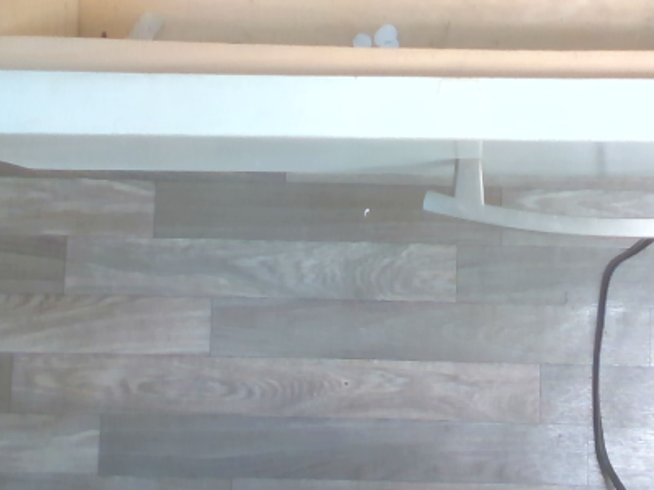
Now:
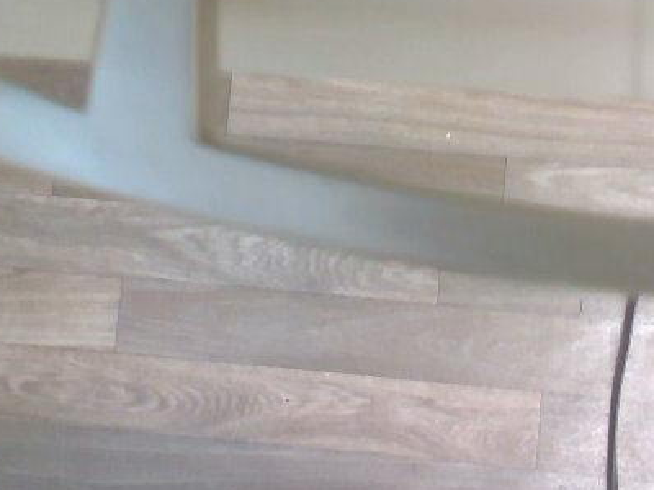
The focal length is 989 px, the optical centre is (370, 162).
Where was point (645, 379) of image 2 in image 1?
[617, 349]
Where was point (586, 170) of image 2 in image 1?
[562, 192]
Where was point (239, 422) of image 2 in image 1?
[310, 403]
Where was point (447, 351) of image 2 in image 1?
[466, 338]
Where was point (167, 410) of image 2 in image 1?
[253, 397]
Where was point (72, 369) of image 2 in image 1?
[177, 371]
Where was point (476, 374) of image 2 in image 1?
[489, 354]
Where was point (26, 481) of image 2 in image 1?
[147, 460]
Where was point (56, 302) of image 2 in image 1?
[161, 320]
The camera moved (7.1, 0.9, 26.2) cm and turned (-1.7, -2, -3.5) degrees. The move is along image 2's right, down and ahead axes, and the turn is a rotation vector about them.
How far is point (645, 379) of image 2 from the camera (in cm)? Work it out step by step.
Match in image 1: (617, 349)
Lens distortion: small
Corrected for the turn = (617, 349) rotated by (1.7, 2, 3.5) degrees = (641, 336)
Shift in y = 336 - 379 = -43 px
Pixels from centre = 336 - 162 = 174 px
Depth = (focal length * move down - pixels from centre * move ahead) / shift = (989 * 0.9 - 174 * 26.2) / (-43) = (890.1 - 4558.8) / (-43) = -3668.7 / (-43) = 85.3 cm
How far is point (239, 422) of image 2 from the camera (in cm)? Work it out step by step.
Match in image 1: (310, 403)
Lens distortion: small
Corrected for the turn = (310, 403) rotated by (1.7, 2, 3.5) degrees = (331, 369)
Shift in x = 331 - 239 = 92 px
Pixels from centre = 331 - 370 = -39 px
Depth = (focal length * move right - pixels from centre * move ahead) / shift = (989 * 7.1 - (-39) * 26.2) / 92 = (7021.9 - (-1021.8)) / 92 = 8043.7 / 92 = 87.4 cm
